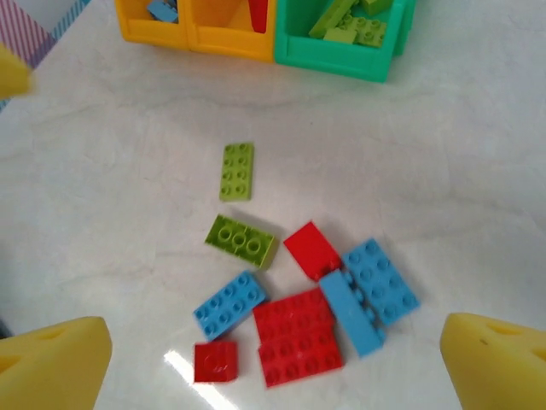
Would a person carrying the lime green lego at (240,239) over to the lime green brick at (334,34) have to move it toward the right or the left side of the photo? right
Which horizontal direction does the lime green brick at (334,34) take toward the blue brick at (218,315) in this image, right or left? left
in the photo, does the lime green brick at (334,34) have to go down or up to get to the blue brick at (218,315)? down
